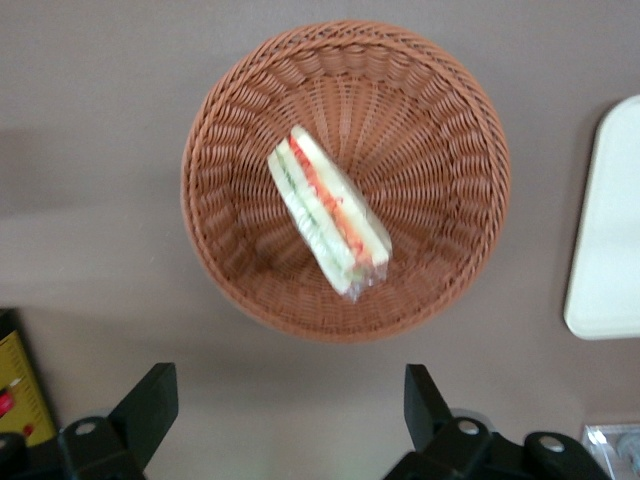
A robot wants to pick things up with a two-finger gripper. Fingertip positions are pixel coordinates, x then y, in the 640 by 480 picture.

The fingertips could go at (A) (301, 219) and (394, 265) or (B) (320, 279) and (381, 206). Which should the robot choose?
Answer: B

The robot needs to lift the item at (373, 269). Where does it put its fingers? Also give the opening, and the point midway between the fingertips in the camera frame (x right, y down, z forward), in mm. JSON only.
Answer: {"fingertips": [[308, 263], [373, 200]], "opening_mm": 74, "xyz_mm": [14, -10, 312]}

